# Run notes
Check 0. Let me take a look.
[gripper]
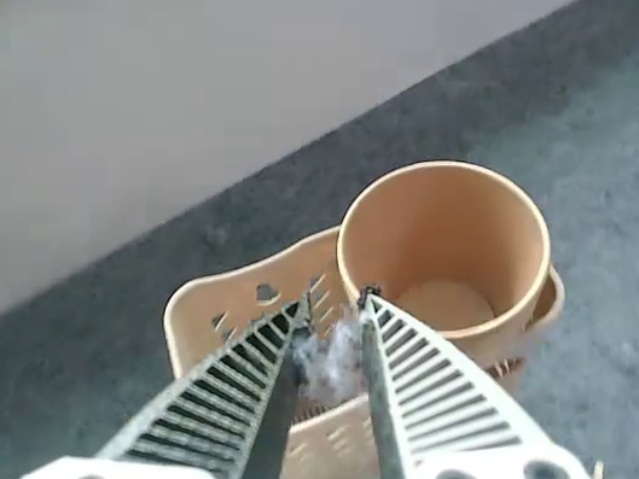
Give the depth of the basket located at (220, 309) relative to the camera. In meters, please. The depth of the basket located at (220, 309) is 0.238 meters.
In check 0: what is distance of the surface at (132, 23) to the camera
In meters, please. The surface at (132, 23) appears at a camera distance of 0.338 meters.
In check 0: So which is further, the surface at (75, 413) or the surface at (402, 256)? Seen from the camera, of the surface at (75, 413) and the surface at (402, 256) the further one is the surface at (75, 413).
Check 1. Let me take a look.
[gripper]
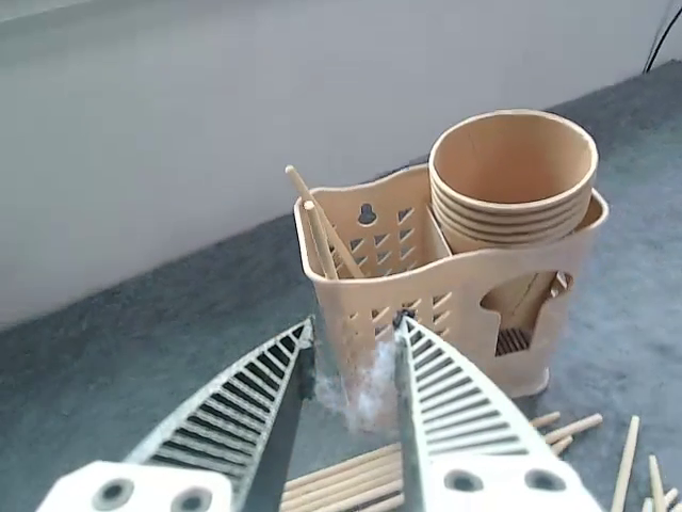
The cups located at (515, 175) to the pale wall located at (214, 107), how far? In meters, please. The straight-line distance between the cups located at (515, 175) and the pale wall located at (214, 107) is 0.261 meters.
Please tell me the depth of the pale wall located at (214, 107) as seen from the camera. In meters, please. The camera sees the pale wall located at (214, 107) at a depth of 0.408 meters.
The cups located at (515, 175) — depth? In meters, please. From the lens, the cups located at (515, 175) is about 0.265 meters away.
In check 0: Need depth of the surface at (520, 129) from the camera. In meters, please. The z-distance from the camera to the surface at (520, 129) is 0.460 meters.
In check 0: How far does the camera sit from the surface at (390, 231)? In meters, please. From where the picture was taken, the surface at (390, 231) is about 0.227 meters away.
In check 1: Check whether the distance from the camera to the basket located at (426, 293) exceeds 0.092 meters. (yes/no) Yes
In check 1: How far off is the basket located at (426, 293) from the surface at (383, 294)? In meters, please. As the crow flies, the surface at (383, 294) to the basket located at (426, 293) is 0.022 meters.
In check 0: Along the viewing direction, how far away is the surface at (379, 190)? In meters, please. From the lens, the surface at (379, 190) is about 0.207 meters away.
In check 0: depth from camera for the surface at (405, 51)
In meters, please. The camera sees the surface at (405, 51) at a depth of 0.474 meters.
